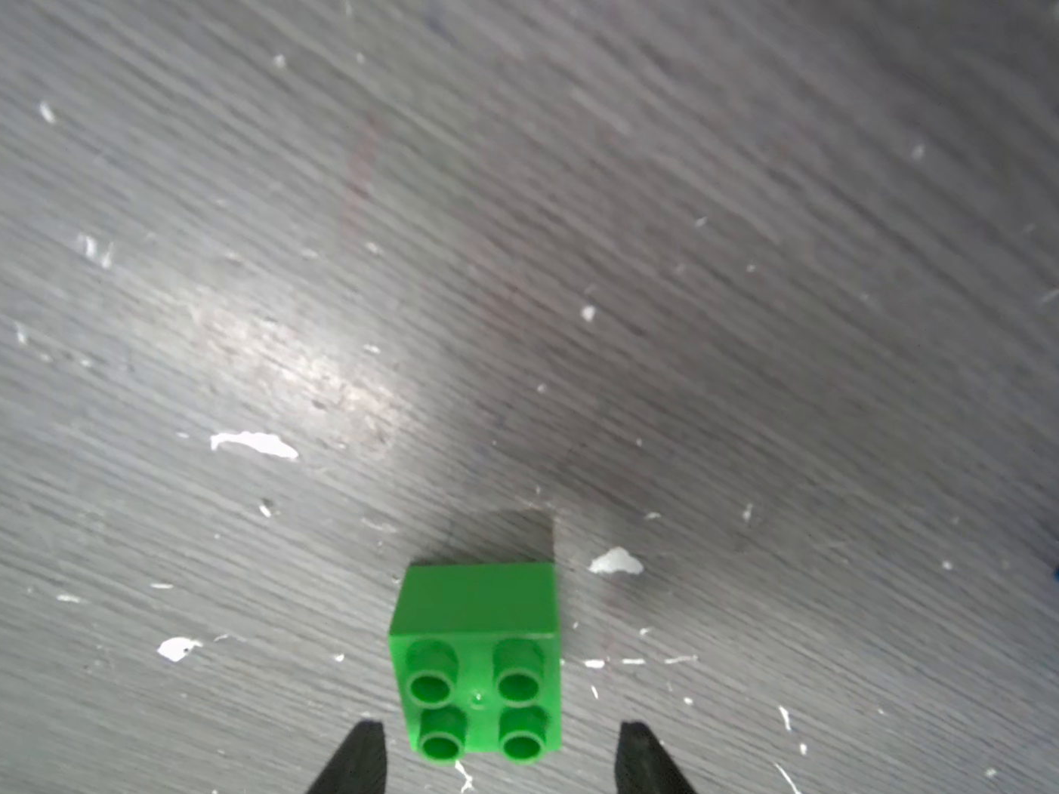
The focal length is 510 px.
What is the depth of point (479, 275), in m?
0.081
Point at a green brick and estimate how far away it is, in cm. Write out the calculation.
Position in the image: (476, 617)
Edge pixels: (394, 663), (558, 662)
Size in the image = √((558 - 394)² + (663 - 662)²) = 164 px
Real size ≈ 3.1 cm
Distance = focal length · real size / size in the image = 510 · 3.1 / 164 = 9.6 cm
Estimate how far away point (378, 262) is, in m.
0.080
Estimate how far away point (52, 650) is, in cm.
12.2
